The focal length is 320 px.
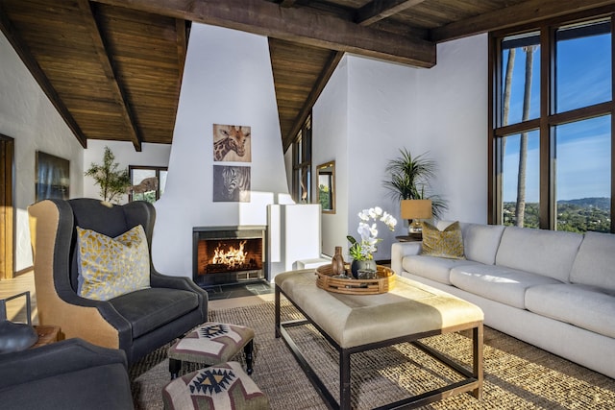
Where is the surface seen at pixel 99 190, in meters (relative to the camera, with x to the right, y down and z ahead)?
(-4.85, -0.34, 7.43)

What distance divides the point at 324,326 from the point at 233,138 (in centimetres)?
331

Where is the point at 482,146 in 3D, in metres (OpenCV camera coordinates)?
(2.45, -0.82, 4.45)

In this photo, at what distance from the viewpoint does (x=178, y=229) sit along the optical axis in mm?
4090

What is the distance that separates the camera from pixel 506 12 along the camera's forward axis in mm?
3965

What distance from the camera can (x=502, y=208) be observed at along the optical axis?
430cm

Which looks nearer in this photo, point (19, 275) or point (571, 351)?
point (571, 351)

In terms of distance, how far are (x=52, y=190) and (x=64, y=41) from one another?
258 centimetres

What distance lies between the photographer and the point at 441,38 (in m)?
4.90

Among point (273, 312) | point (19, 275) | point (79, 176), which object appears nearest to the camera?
point (273, 312)

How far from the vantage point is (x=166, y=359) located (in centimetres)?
223

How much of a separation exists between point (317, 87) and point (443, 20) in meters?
2.50

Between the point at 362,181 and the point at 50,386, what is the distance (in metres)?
4.71

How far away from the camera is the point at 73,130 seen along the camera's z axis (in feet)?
22.2

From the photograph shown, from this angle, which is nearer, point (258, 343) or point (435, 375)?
point (435, 375)

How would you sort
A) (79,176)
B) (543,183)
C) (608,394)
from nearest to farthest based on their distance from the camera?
(608,394) < (543,183) < (79,176)

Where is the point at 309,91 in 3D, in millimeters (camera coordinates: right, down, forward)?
(50, -2370, 6652)

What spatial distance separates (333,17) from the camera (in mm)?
4391

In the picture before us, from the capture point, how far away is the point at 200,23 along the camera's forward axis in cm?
416

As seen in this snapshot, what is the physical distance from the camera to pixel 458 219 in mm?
4781

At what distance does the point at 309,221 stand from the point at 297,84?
131 inches

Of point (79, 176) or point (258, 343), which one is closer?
point (258, 343)

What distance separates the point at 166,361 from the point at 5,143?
4.39 metres
